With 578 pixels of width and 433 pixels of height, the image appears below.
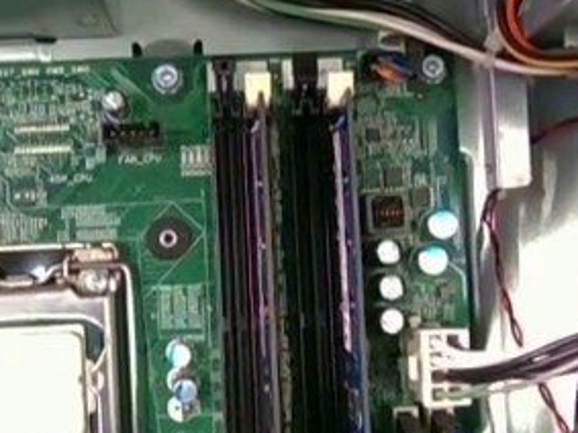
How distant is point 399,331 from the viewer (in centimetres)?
21.8

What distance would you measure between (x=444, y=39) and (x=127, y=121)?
0.087 m

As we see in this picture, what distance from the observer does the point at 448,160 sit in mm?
225

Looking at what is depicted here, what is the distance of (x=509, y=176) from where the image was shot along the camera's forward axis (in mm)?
230

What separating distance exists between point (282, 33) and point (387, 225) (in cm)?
6.3

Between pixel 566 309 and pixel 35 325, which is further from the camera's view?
pixel 566 309

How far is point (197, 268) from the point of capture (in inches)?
8.57

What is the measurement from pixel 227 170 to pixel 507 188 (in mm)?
84

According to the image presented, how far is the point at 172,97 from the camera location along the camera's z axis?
22.0 cm

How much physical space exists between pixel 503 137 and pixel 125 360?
0.121 metres

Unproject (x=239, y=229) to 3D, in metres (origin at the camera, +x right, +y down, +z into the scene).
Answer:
(-0.013, 0.004, 0.215)

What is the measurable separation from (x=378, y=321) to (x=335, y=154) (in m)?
0.046

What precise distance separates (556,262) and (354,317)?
78mm

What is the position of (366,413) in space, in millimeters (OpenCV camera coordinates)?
(19, 47, 194)

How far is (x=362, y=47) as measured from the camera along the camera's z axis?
0.228 meters

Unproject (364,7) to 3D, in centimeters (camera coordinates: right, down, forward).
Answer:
(2.0, -5.7, 22.2)

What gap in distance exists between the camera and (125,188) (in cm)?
21.8

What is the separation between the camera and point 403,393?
0.707 ft

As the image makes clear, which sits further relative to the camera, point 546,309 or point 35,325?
point 546,309

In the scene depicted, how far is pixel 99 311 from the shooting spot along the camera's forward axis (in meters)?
0.210

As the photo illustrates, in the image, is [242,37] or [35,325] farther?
[242,37]
